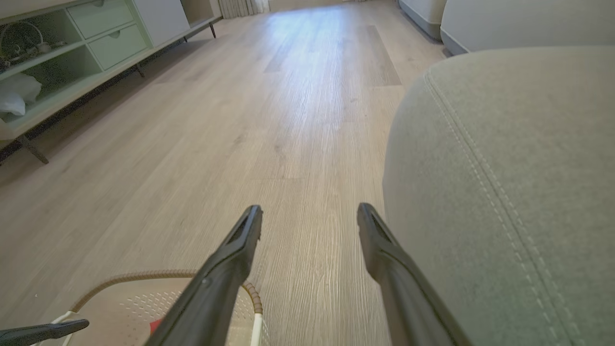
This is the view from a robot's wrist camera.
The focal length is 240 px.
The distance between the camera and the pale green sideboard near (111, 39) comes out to 120 centimeters.
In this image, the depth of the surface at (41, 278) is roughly 55 centimeters.
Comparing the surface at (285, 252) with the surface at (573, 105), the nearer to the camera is the surface at (573, 105).
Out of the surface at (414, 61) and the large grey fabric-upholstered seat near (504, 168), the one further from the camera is the surface at (414, 61).
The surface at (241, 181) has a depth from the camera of 71 centimeters.
